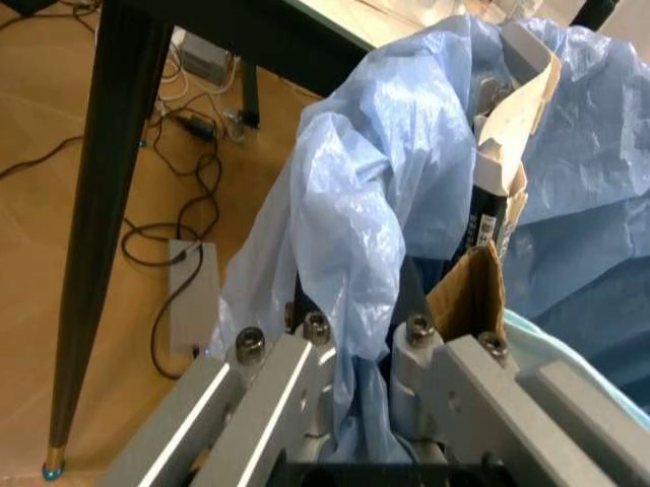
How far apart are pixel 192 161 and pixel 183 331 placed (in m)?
0.541

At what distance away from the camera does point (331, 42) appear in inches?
8.75

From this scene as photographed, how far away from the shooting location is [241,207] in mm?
1193

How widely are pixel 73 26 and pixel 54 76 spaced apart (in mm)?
259

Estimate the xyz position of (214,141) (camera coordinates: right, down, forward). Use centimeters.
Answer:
(-43.1, -30.8, 129.5)

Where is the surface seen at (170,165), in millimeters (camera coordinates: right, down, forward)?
(-530, -206, 1127)

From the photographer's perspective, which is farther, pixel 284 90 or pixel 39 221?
pixel 284 90

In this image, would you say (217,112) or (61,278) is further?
(217,112)

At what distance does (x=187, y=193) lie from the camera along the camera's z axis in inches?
43.50

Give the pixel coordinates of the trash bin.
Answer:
[354, 204]

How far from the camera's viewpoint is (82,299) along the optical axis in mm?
400

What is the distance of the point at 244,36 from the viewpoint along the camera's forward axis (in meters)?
0.219

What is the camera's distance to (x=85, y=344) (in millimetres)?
448

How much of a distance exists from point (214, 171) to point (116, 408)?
691 millimetres

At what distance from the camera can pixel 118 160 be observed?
32.3cm

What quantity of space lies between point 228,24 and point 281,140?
134.0cm

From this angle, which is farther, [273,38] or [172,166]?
[172,166]

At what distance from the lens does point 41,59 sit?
108.3cm
